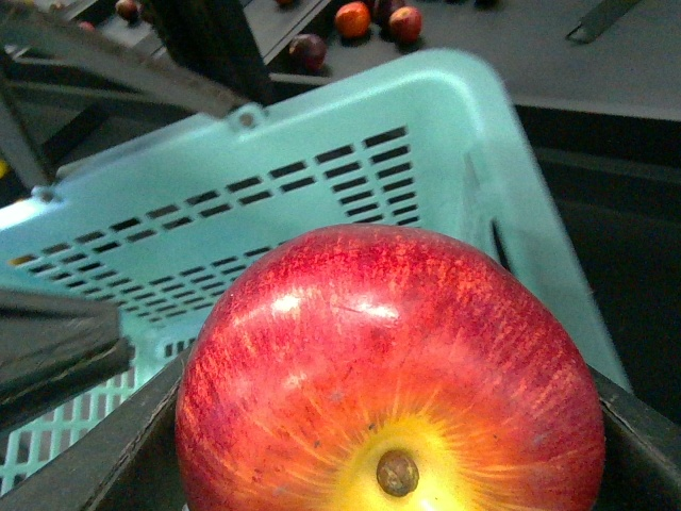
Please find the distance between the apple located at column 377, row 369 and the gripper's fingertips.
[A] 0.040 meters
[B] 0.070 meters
A
